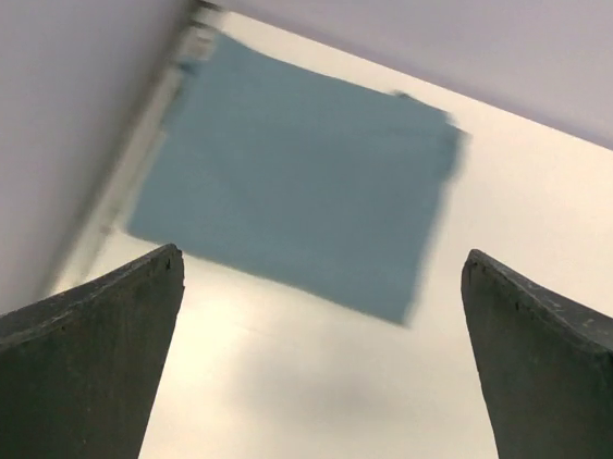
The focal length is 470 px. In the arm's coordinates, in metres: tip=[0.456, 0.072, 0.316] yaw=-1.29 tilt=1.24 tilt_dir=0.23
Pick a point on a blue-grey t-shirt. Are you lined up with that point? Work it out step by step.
Blue-grey t-shirt: pixel (302, 191)
Spot straight below the gripper: (284, 331)
Gap right in the image ≈ 0.010 m
Gap up in the image ≈ 0.137 m
Image right, in the arm's axes = (cos(yaw), sin(yaw)) = (cos(-1.29), sin(-1.29)) = (0.277, -0.961)
Image up, in the arm's axes = (-sin(yaw), cos(yaw)) = (0.961, 0.277)
Move = gap right × image right + gap up × image up = 0.010 × (0.277, -0.961) + 0.137 × (0.961, 0.277) = (0.134, 0.028) m
Goal = tip + move = (0.456, 0.072) + (0.134, 0.028) = (0.590, 0.100) m
Distance to move = √(0.134² + 0.028²) = 0.137 m
Lined up (within 0.02 m)? 0.137 ≥ 0.02, so no
